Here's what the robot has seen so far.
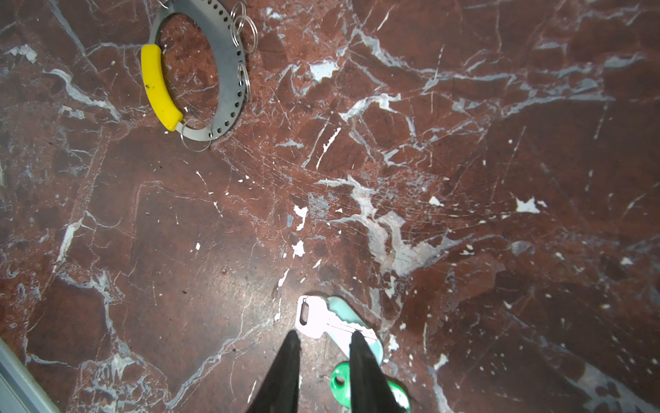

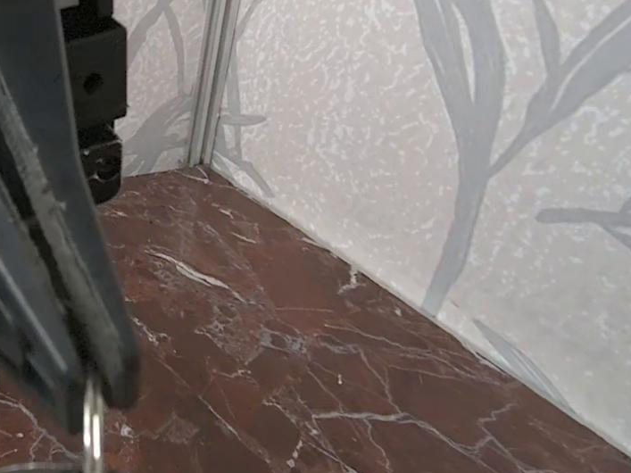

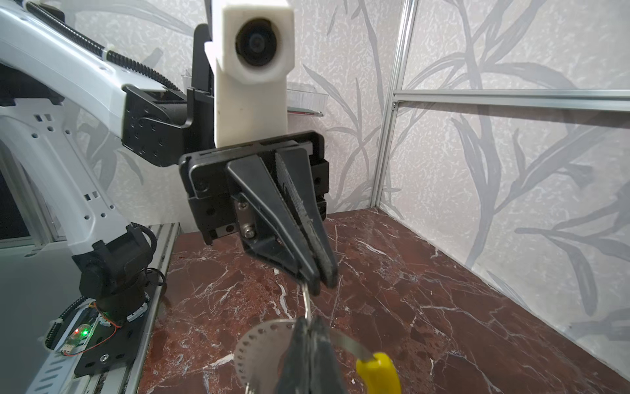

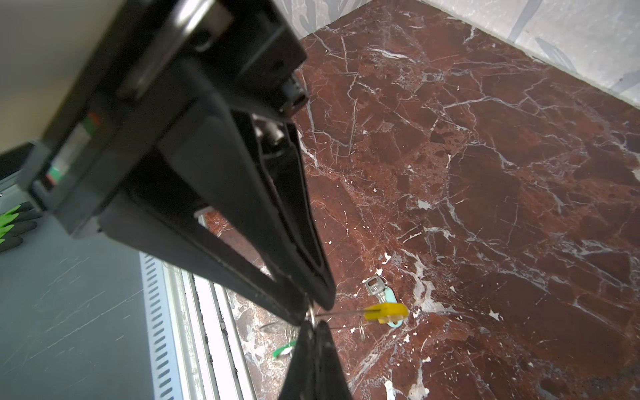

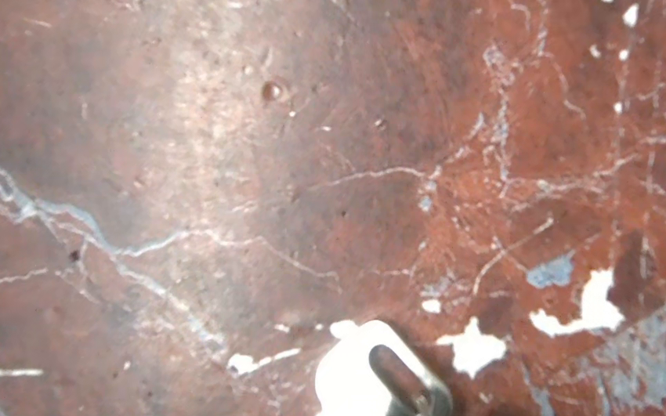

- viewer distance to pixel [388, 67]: 99 mm
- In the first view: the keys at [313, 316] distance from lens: 155 mm
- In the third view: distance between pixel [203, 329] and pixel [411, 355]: 356 mm
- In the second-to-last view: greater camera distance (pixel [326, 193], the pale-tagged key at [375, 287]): pixel [326, 193]
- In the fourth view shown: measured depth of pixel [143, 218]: 68 mm
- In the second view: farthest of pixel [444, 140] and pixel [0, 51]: pixel [444, 140]
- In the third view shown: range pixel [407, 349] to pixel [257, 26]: 457 mm
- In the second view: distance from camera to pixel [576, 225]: 654 mm
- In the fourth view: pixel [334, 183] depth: 405 mm
